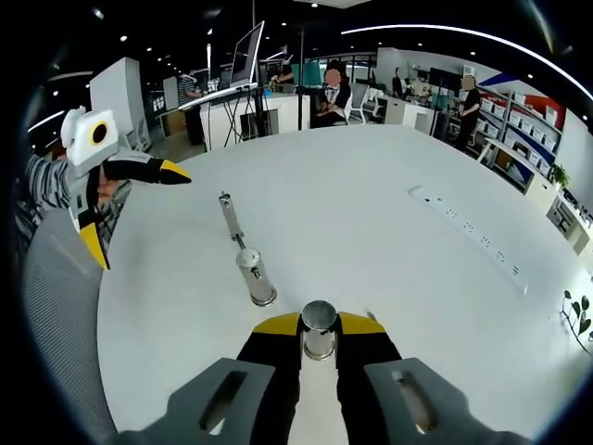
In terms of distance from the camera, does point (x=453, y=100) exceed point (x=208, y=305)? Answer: Yes
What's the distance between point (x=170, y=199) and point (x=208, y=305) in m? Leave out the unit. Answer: 0.261
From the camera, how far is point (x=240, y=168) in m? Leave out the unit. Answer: 0.398
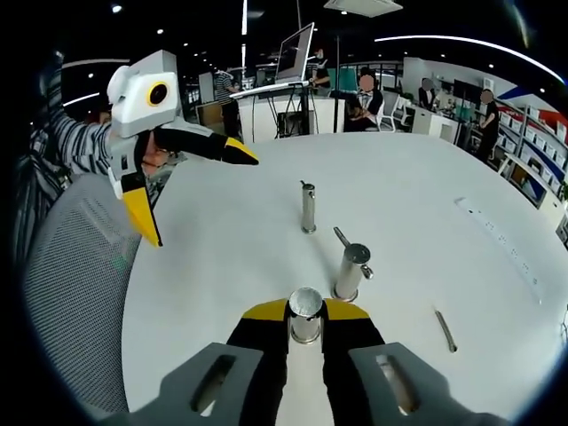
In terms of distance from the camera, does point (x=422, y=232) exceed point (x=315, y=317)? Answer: Yes
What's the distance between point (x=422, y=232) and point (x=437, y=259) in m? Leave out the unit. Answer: 0.051
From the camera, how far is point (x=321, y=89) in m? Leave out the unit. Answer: 2.226
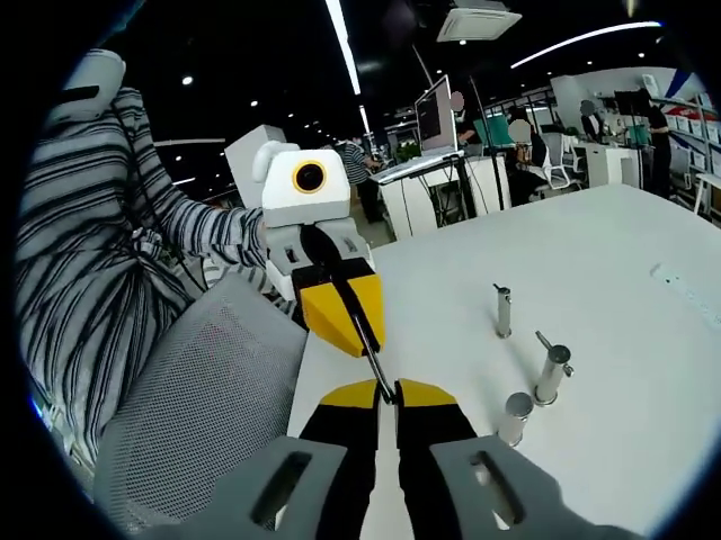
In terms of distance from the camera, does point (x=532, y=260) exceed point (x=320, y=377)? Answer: Yes
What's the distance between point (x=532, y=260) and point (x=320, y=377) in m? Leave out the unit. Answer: 0.380
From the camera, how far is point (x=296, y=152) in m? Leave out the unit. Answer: 0.161
